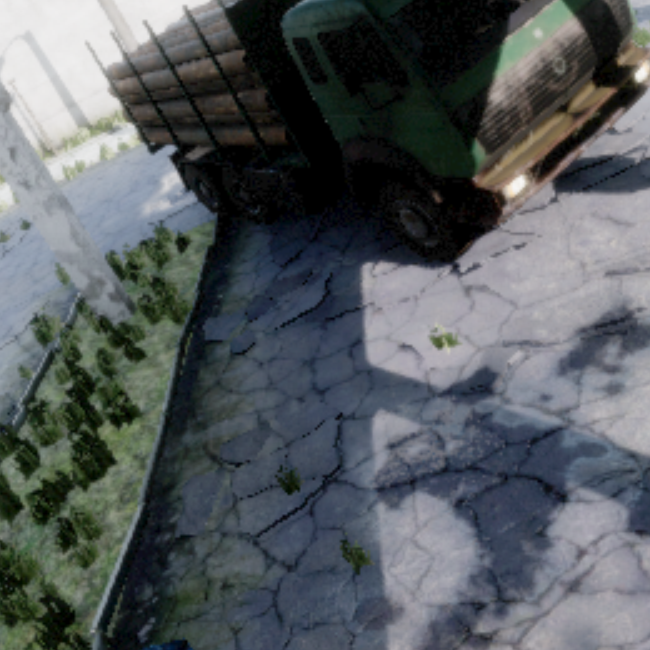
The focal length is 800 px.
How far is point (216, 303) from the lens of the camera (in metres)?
12.6

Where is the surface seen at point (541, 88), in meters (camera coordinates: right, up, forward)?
(2.24, 2.58, 8.80)

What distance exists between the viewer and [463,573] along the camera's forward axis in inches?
278

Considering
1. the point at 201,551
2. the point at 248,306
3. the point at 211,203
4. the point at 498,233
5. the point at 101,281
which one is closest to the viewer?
the point at 201,551

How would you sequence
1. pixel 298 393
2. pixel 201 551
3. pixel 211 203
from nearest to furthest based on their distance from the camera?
pixel 201 551
pixel 298 393
pixel 211 203

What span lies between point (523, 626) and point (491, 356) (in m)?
2.93

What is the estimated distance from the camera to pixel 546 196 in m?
10.7

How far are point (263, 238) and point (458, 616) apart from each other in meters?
8.04

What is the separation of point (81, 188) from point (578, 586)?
62.5 ft

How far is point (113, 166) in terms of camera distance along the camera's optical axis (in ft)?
75.0

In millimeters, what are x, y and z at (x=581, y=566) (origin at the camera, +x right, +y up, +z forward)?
(1716, -1605, 6710)

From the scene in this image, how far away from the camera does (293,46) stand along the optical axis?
31.0 feet

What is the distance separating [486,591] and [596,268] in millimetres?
3918

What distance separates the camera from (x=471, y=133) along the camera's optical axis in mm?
8447

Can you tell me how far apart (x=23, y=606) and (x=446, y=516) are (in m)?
4.41

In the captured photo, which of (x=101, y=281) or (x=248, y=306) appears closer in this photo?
(x=248, y=306)

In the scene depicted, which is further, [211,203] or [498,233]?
[211,203]

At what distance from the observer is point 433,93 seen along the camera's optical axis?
326 inches

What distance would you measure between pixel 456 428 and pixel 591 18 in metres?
4.71

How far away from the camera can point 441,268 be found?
1051 cm

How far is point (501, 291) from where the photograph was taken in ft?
31.7

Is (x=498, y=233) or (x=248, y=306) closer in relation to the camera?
(x=498, y=233)

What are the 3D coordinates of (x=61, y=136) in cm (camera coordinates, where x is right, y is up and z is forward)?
(-1014, 721, 2881)
